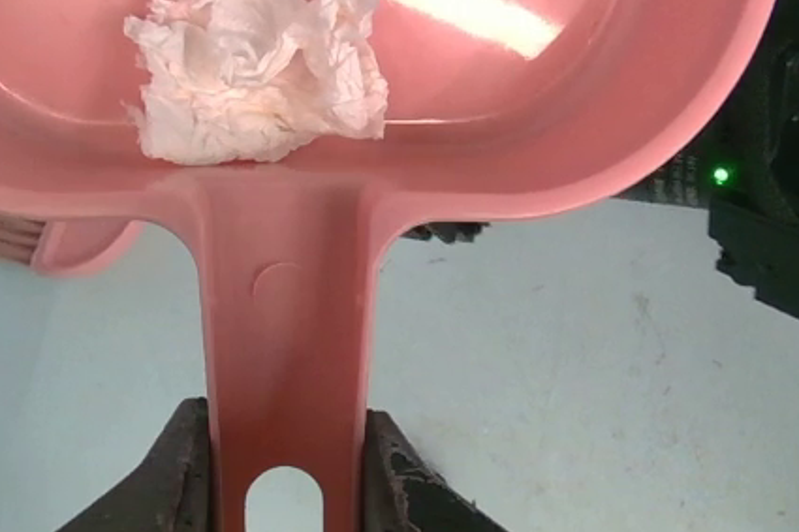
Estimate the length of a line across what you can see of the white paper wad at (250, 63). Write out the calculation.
Real size ≈ 3.6 cm
Edges: (149, 73), (374, 53)
Apparent size = √((374 − 149)² + (73 − 53)²) = 226 px
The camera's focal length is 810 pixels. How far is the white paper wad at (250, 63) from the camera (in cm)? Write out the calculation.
Distance = focal length × real size ÷ apparent size = 810 × 3.6 ÷ 226 = 12.9 cm
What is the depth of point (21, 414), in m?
0.402
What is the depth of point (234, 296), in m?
0.121
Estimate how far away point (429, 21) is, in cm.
13.8
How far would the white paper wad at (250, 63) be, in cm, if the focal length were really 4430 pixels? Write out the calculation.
Distance = focal length × real size ÷ apparent size = 4430 × 3.6 ÷ 226 = 70.6 cm
